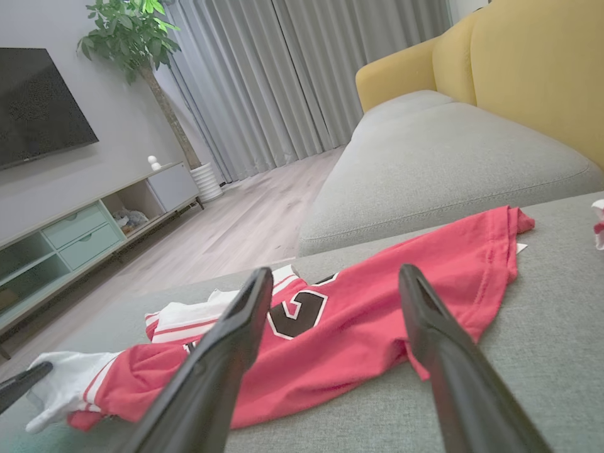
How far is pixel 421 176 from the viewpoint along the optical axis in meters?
0.588

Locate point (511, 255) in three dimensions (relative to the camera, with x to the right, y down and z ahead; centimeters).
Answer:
(17.7, 2.4, 24.4)

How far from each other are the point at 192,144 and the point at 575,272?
393.6 cm

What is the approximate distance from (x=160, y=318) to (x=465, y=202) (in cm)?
46.7

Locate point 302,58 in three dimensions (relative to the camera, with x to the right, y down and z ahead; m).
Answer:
(0.018, -1.763, 3.412)

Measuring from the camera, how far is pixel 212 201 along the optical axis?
10.968 feet

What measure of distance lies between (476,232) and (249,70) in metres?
3.797

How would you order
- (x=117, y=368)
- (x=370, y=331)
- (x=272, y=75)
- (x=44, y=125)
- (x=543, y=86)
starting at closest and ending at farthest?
(x=370, y=331) → (x=117, y=368) → (x=543, y=86) → (x=44, y=125) → (x=272, y=75)

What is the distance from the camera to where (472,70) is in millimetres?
1328

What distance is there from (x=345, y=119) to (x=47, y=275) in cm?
298.3

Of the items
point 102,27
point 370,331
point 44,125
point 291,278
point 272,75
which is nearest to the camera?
point 370,331

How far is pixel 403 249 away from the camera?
278mm

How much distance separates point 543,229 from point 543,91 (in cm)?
57.6

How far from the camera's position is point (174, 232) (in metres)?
2.718

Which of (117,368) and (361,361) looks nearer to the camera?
(361,361)

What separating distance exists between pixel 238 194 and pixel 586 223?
3129mm

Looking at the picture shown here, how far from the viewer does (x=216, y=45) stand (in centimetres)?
357.0

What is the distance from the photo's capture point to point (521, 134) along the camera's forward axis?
615 millimetres

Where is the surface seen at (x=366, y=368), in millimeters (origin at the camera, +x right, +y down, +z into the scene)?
(41, 91, 190)

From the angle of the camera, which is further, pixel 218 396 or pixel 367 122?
pixel 367 122

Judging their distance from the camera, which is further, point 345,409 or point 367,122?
point 367,122

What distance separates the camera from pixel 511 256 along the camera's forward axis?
244 mm

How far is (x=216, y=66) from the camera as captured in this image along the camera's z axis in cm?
365.6
